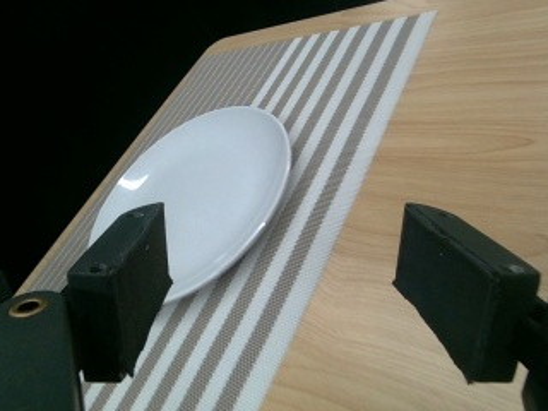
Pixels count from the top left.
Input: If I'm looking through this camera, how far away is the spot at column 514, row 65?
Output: I'd estimate 25.0 centimetres.
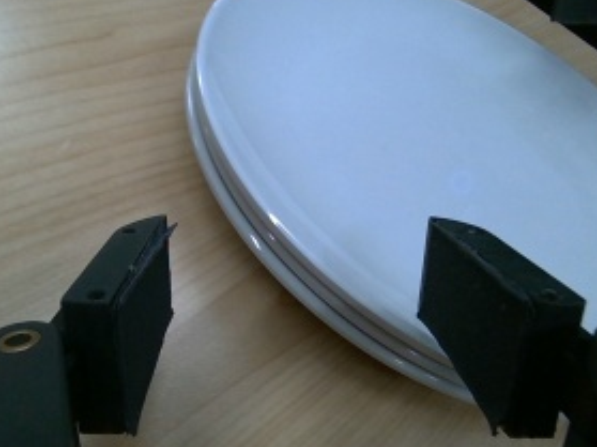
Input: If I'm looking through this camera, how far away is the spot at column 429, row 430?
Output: I'd estimate 13.0 centimetres.
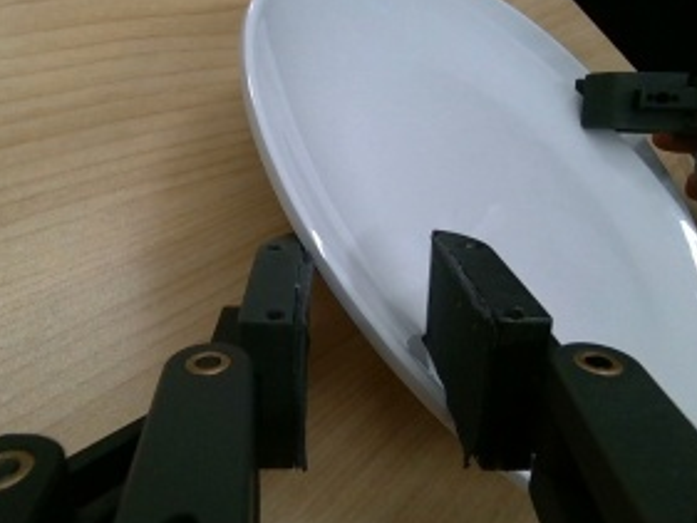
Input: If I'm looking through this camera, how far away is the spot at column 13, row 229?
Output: I'd estimate 11.8 centimetres.
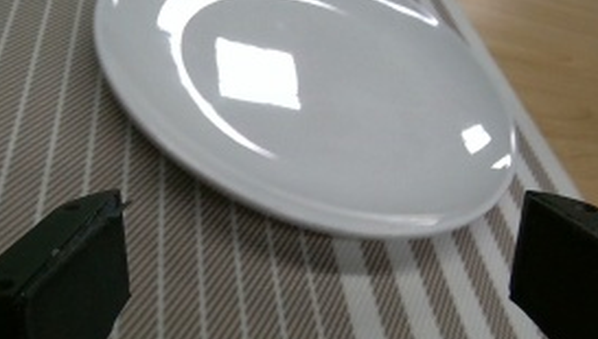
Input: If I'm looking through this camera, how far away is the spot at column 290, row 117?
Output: I'd estimate 21.5 centimetres.
